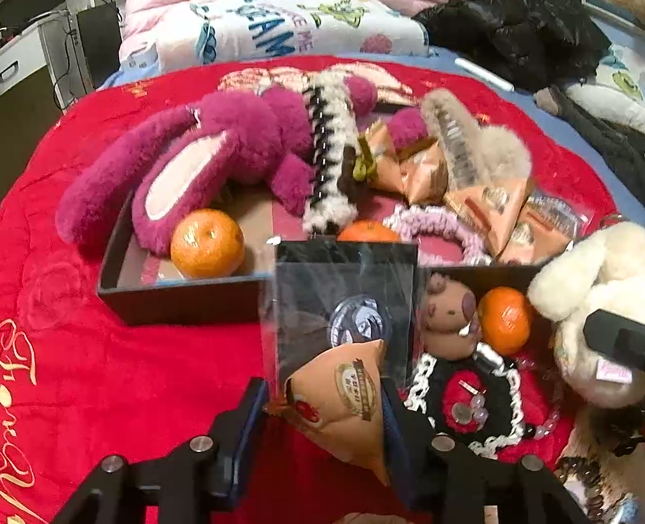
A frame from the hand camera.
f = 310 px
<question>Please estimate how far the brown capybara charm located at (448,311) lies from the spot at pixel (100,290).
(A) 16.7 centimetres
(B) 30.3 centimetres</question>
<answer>A</answer>
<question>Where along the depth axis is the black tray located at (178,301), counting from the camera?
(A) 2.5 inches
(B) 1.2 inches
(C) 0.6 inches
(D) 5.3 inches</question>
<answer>D</answer>
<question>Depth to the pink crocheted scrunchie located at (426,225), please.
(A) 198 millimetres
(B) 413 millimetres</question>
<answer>A</answer>
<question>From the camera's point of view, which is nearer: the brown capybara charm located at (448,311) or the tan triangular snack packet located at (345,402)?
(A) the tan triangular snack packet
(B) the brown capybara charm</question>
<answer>A</answer>
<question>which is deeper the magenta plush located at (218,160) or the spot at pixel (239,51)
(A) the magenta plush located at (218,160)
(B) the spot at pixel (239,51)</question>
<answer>B</answer>
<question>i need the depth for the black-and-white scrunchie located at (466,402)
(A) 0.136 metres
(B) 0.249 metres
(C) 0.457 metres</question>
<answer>A</answer>
